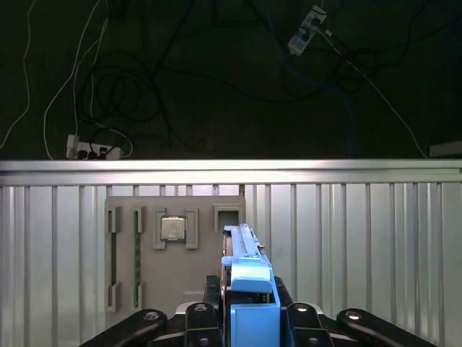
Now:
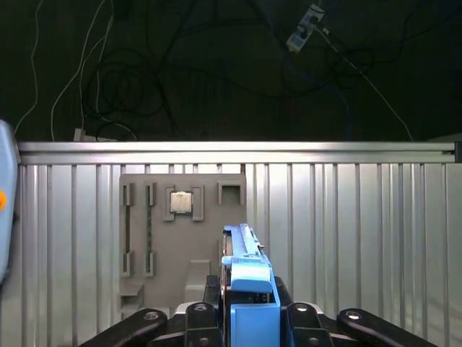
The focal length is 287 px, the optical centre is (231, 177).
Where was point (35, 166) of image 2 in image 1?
[11, 188]
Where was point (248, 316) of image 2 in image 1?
moved
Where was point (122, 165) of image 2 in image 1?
[108, 187]
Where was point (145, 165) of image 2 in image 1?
[133, 186]
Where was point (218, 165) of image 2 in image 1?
[214, 186]
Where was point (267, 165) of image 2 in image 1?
[268, 185]
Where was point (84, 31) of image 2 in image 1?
[78, 33]
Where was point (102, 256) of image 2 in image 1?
[86, 287]
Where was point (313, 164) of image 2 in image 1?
[319, 184]
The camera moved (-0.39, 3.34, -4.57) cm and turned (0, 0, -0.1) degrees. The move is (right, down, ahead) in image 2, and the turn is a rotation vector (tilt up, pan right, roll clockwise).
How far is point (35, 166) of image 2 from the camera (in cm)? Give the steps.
Same point in image 1: (11, 188)
Lens distortion: small
Corrected for the turn = (11, 188) rotated by (0, 0, 0.1) degrees = (11, 188)
Parallax in x = 11 − 35 = -24 px
Pixels from centre = 11 − 231 = -220 px
Depth = (focal length × move right − pixels from centre × move ahead) / parallax = (287 × (-0.39) − (-220) × (-4.57)) / (-24) = (-111.93 − 1005.4) / (-24) = -1117.33 / (-24) = 46.6 cm
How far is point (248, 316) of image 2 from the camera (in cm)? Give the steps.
Same point in image 1: it moved, so can't triangulate
Depth ≈ 11.6 cm
